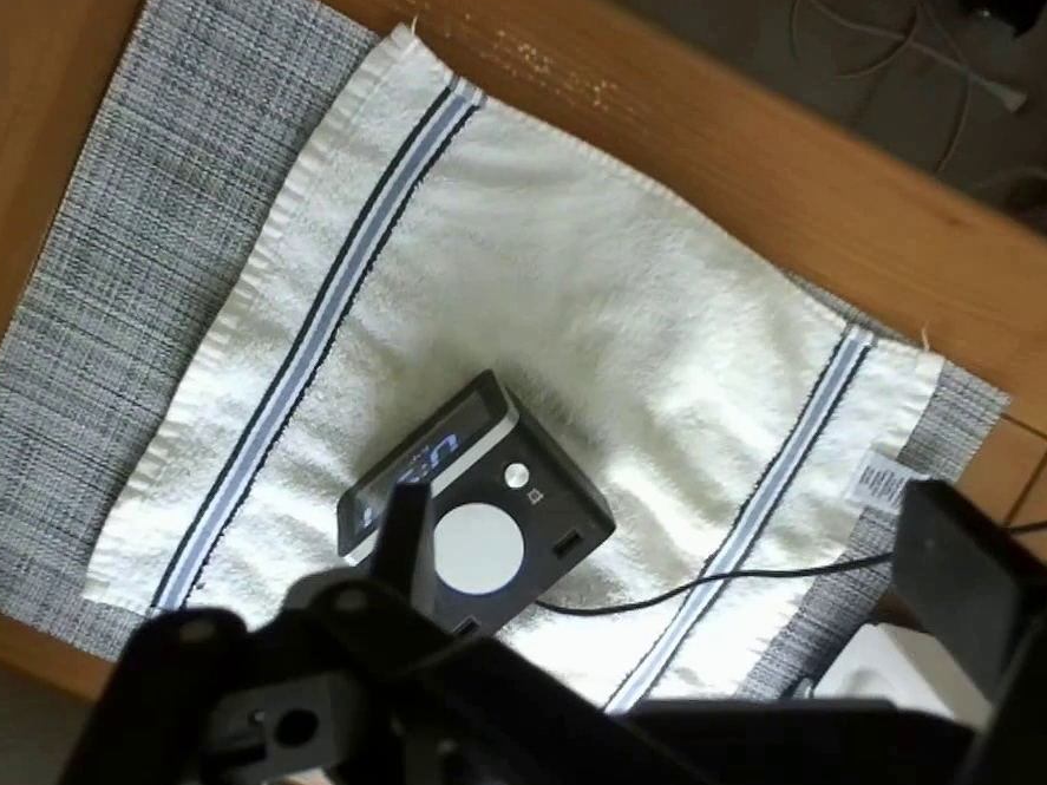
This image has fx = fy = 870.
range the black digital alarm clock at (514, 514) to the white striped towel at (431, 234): 14 cm
